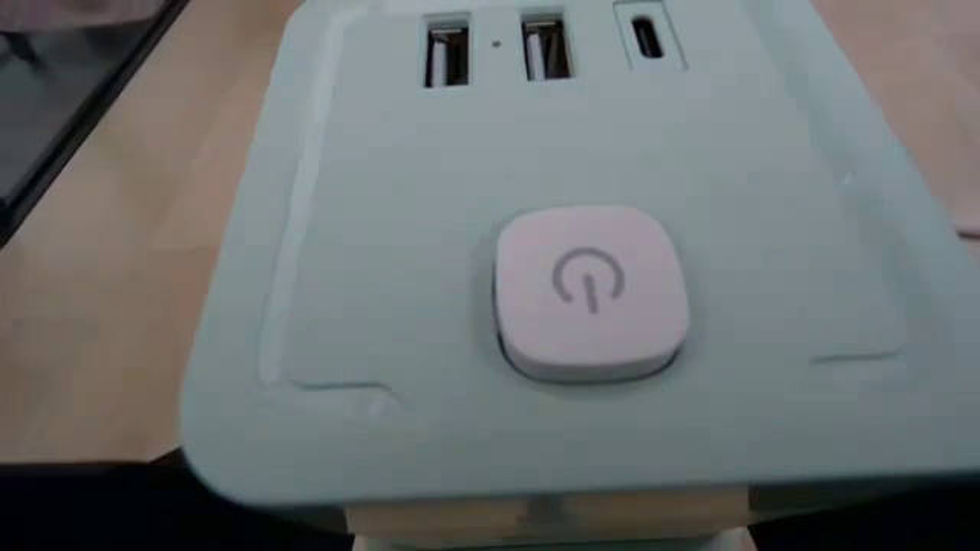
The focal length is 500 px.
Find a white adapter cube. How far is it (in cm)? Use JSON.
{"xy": [593, 319], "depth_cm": 5.2}
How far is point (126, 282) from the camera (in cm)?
21.5
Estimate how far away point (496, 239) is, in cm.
6.2
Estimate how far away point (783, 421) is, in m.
0.050
